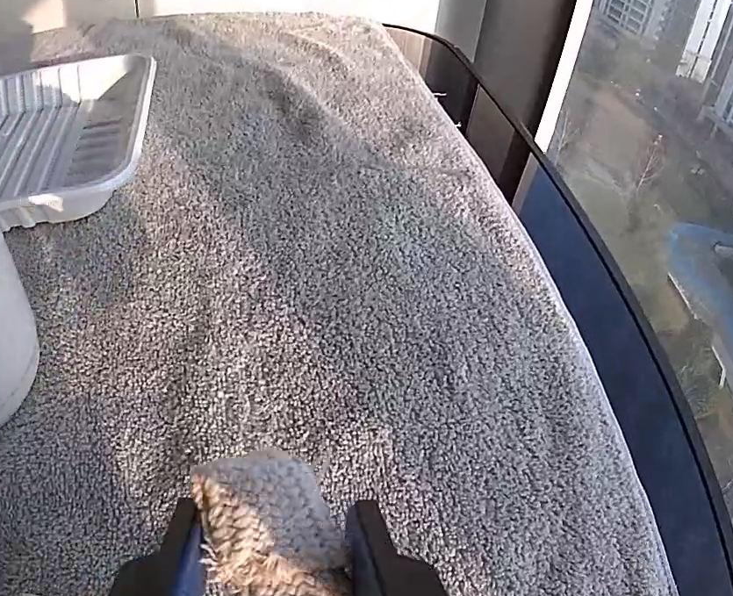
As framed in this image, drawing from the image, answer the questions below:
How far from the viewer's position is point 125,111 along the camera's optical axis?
0.34 metres

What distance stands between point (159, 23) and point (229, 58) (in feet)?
0.49

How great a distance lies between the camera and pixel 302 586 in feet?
0.33

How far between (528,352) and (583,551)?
0.09 metres

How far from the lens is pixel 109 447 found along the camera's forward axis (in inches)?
6.66

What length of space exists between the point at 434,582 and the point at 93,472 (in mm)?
133

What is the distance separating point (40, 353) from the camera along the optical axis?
193 millimetres

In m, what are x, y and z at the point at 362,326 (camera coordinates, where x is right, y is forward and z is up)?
(-0.002, 0.228, -0.012)

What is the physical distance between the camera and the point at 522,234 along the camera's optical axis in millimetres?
301

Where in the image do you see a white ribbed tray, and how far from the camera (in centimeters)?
[46,140], 30.7 centimeters

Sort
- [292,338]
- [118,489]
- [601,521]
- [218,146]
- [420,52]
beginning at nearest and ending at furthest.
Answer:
[118,489], [601,521], [292,338], [218,146], [420,52]

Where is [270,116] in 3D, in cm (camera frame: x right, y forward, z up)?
(-6.1, 35.1, 12.6)

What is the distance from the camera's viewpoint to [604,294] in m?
0.29

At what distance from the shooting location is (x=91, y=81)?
345 millimetres

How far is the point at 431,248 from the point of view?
27.4 centimetres

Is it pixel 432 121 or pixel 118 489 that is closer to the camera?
pixel 118 489

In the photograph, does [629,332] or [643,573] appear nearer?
[643,573]

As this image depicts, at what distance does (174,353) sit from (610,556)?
0.620 ft
